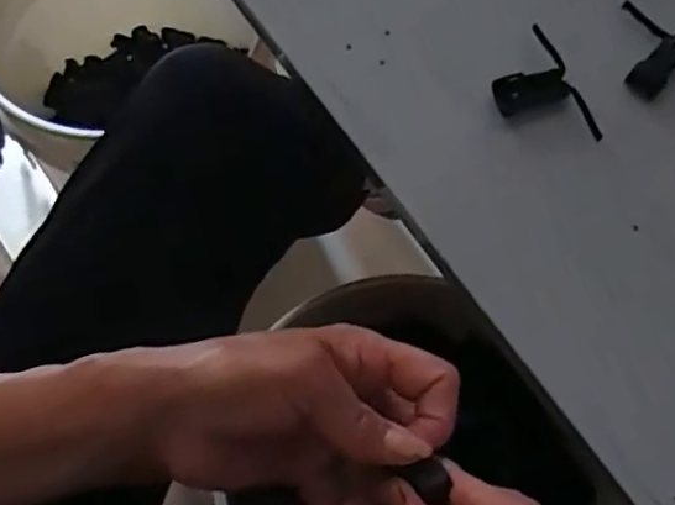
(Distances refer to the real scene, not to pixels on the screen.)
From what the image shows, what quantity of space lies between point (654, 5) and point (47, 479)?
1.463ft

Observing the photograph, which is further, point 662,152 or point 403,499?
point 662,152

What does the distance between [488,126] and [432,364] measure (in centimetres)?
19.0

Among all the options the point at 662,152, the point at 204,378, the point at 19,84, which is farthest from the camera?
the point at 19,84

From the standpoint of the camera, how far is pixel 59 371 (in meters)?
0.31

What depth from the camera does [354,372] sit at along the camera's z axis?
0.32 meters

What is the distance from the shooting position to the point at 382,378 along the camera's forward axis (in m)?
0.32

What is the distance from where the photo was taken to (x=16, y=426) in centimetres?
30.5

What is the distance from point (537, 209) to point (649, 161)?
0.07 meters

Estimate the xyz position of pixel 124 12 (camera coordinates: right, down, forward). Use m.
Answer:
(-0.265, -0.298, 0.929)

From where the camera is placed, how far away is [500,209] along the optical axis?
442 mm

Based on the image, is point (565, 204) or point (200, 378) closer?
point (200, 378)

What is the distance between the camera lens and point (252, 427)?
288mm

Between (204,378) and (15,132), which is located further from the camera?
(15,132)

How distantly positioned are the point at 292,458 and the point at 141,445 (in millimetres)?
62

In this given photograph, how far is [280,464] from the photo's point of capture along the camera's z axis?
0.32 meters

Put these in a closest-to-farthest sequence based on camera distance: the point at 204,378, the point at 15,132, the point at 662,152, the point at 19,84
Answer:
1. the point at 204,378
2. the point at 662,152
3. the point at 15,132
4. the point at 19,84

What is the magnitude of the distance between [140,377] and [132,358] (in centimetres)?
1.1

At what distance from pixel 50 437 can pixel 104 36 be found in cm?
75.7

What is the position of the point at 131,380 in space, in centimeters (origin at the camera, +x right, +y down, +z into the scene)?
(-7.8, 4.9, 29.1)

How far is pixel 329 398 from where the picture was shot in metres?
0.28

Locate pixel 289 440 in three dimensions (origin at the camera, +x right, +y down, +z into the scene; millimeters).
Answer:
(-19, 73, 302)

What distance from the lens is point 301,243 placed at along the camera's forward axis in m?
0.60
